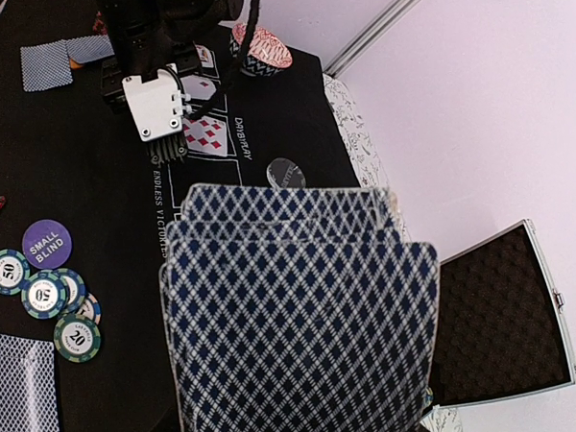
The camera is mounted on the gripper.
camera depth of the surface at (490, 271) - 35.0 cm.
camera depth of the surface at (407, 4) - 57.9 cm.
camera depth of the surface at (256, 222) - 6.5 cm.
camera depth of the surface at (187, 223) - 6.2 cm.
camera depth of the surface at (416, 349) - 6.2 cm.
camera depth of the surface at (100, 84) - 32.7 cm.
